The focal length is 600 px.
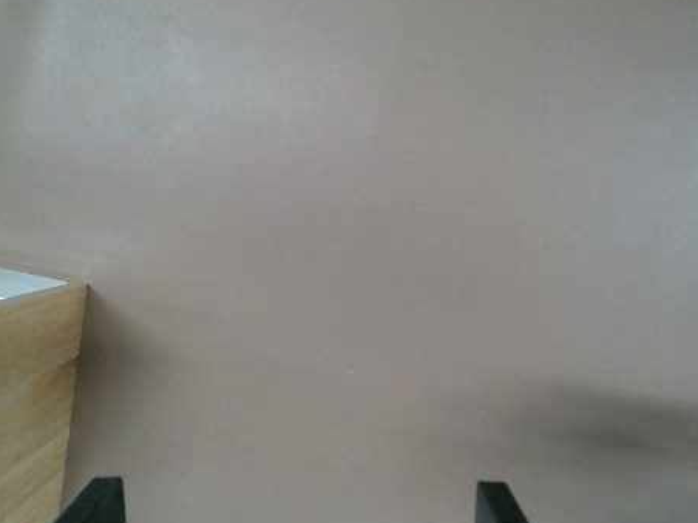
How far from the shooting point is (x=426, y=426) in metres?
0.570

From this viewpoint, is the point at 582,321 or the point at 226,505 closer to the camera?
the point at 582,321

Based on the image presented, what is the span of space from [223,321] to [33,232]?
0.687ft

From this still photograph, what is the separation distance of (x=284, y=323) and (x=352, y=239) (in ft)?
0.339

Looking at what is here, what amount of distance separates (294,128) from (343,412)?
0.898 ft

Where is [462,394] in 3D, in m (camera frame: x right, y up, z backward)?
(0.108, -0.126, -0.564)

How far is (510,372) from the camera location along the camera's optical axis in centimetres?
55.8

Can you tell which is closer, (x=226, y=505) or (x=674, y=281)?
(x=674, y=281)

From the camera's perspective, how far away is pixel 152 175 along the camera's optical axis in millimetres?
570

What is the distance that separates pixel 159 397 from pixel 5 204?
0.801 ft

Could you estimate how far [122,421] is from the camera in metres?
0.598

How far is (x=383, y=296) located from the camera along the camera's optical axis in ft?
1.844

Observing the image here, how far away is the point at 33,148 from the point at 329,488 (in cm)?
44.1

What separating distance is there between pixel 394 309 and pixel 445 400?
10.0 cm

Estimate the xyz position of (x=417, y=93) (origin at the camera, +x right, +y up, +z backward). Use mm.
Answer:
(62, 151, -542)

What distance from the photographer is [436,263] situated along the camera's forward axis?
55.5 cm

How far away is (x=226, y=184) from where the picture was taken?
22.24 inches

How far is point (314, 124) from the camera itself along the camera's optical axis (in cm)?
55.2

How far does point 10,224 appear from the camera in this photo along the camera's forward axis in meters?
0.588

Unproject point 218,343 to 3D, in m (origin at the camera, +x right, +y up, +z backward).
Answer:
(-0.127, -0.080, -0.581)

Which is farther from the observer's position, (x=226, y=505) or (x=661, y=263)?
(x=226, y=505)
